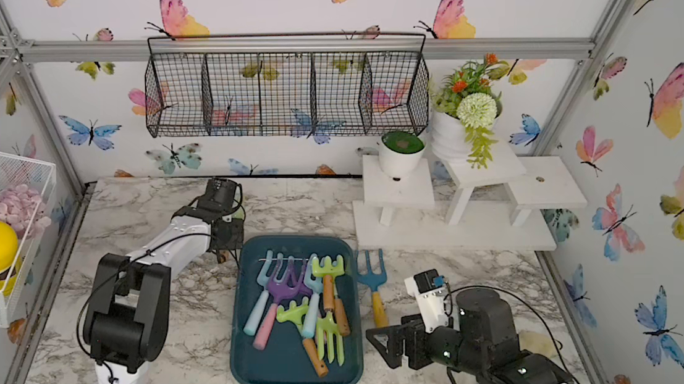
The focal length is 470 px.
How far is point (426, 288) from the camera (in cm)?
71.3
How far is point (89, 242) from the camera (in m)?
1.124
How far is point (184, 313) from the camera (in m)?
0.996
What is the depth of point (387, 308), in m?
1.003
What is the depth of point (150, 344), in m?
0.578
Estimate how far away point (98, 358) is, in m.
0.600
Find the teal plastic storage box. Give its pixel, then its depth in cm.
(309, 342), 92.3 cm
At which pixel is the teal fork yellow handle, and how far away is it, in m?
(379, 309), 0.984 m
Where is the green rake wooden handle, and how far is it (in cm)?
(325, 267), 104.5 cm
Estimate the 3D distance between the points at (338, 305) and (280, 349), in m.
0.150
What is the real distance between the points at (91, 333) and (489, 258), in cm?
88.9
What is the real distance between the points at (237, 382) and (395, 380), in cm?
31.0
